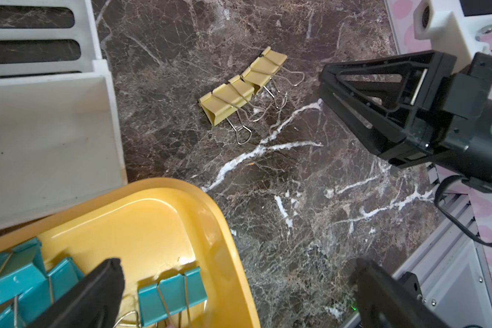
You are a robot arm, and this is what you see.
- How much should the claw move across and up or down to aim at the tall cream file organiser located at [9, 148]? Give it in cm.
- 15.7 cm to the left, 0.4 cm up.
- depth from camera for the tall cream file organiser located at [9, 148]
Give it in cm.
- 16.8 cm.
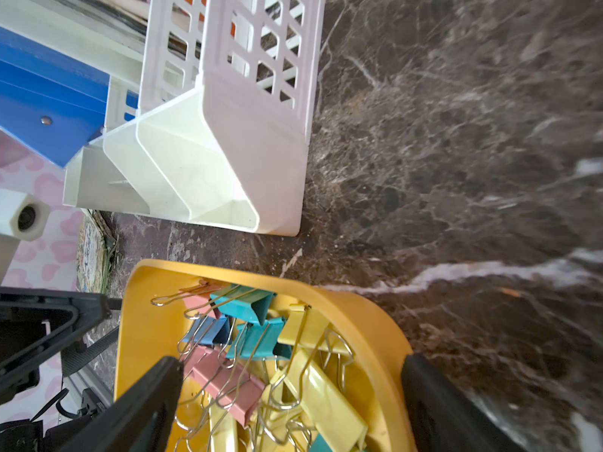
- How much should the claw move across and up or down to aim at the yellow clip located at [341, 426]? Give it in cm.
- 2.7 cm to the right, 5.5 cm down.
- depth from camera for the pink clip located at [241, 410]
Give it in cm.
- 17.2 cm.
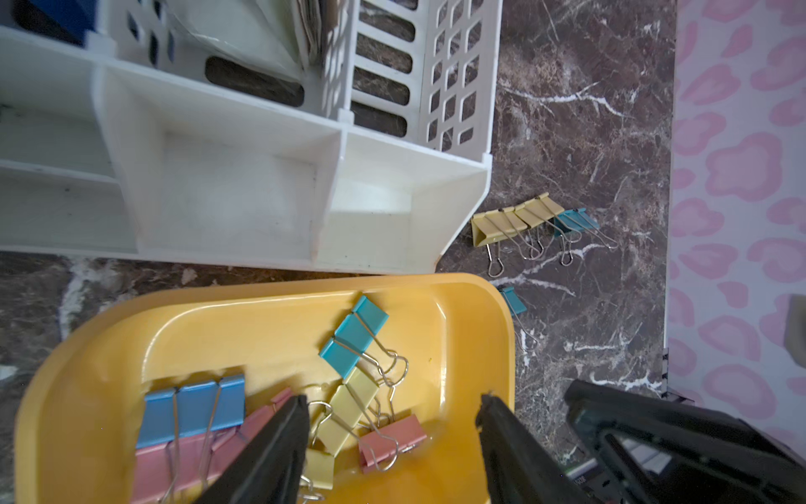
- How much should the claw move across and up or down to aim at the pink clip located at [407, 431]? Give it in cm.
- 1.1 cm to the right, 13.1 cm down.
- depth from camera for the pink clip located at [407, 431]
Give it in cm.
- 22.2 cm.
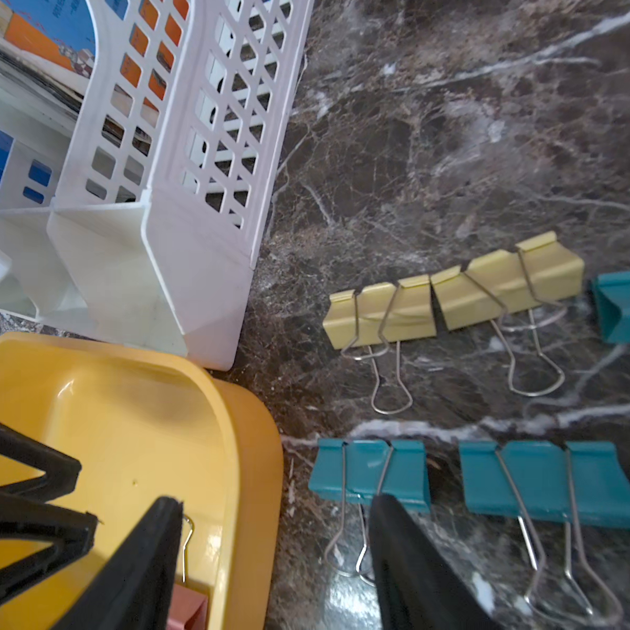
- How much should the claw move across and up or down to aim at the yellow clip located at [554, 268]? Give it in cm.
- 10.9 cm to the right, 4.3 cm up.
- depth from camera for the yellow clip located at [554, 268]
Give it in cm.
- 13.6 cm.
